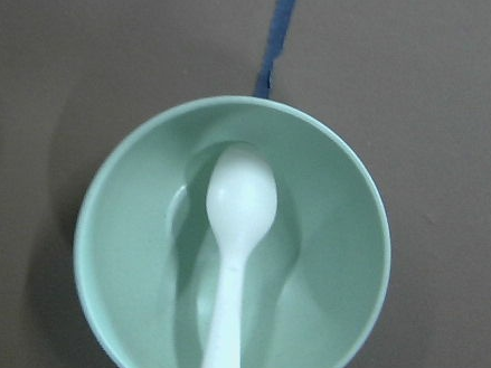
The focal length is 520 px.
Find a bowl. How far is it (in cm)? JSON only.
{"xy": [145, 244], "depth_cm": 25.9}
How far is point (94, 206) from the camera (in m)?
0.224
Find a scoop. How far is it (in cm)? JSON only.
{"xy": [242, 186], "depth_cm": 23.7}
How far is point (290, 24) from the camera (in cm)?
27.2
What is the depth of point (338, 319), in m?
0.241
